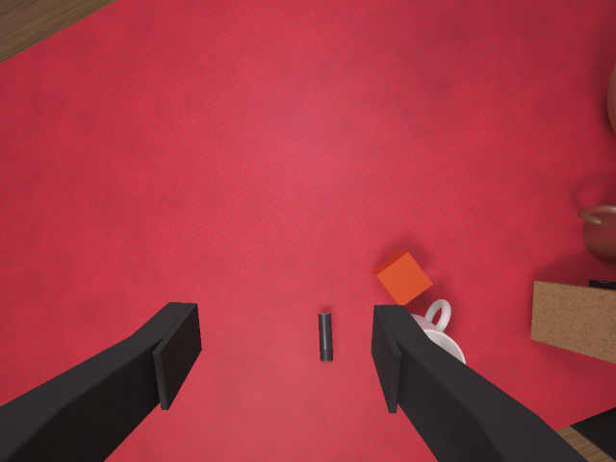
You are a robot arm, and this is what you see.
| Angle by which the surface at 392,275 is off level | 0° |
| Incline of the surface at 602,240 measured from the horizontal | 89° |
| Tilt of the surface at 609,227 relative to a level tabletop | 89° |
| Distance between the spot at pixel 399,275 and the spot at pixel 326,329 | 4.9 in |
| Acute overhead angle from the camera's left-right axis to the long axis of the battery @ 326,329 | 87° |
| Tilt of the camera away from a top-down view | 6° |
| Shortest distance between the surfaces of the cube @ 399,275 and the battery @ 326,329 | 3.2 in |
